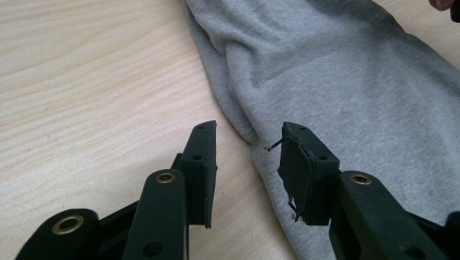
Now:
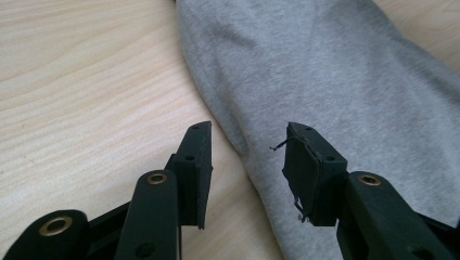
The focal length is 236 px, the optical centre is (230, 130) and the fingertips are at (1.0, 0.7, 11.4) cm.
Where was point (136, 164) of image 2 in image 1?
[150, 145]
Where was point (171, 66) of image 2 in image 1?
[183, 57]
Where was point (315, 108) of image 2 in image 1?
[321, 98]
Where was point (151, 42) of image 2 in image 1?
[163, 35]
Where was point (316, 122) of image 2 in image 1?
[321, 112]
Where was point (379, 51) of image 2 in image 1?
[379, 47]
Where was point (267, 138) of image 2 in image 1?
[270, 127]
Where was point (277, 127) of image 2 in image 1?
[278, 117]
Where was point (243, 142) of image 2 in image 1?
[252, 132]
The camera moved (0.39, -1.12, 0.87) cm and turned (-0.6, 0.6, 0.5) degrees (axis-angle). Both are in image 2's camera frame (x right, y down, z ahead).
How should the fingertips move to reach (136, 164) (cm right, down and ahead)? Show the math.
In image 1: (150, 145)
Lens distortion: small
Corrected for the turn = (150, 145) rotated by (0.6, -0.6, -0.5) degrees = (147, 143)
Shift in y = 143 − 164 = -21 px
Pixels from centre = 143 − 130 = 13 px
Depth = (focal length × move down − pixels from centre × move ahead) / shift = (236 × (-1.12) − 13 × 0.87) / (-21) = (-264.32 − 11.31) / (-21) = -275.63 / (-21) = 13.1 cm
Right of the camera = (x − centre x) × depth / focal length = (136 − 230) × 13.1 / 236 = -5.2 cm
Down from the camera = (y − centre y) × depth / focal length = (164 − 130) × 13.1 / 236 = 1.9 cm
From the fingertips = (right, down, depth) − fingertips = (-5.2, 1.9, 13.1) − (1.0, 0.7, 11.4) = (-6.2, 1.2, 1.7) cm
Would closing now pinch that exact spot? no
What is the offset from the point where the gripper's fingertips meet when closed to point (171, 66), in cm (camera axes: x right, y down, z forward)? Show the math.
In image 1: (183, 57)
Lens distortion: small
Corrected for the turn = (183, 57) rotated by (0.6, -0.6, -0.5) degrees = (180, 55)
Shift in y = 55 − 66 = -11 px
Pixels from centre = 55 − 130 = -75 px
Depth = (focal length × move down − pixels from centre × move ahead) / shift = (236 × (-1.12) − (-75) × 0.87) / (-11) = (-264.32 − (-65.25)) / (-11) = -199.07 / (-11) = 18.1 cm
Right of the camera = (x − centre x) × depth / focal length = (171 − 230) × 18.1 / 236 = -4.5 cm
Down from the camera = (y − centre y) × depth / focal length = (66 − 130) × 18.1 / 236 = -4.9 cm
From the fingertips = (right, down, depth) − fingertips = (-4.5, -4.9, 18.1) − (1.0, 0.7, 11.4) = (-5.5, -5.6, 6.7) cm
Would closing now pinch that exact spot? no
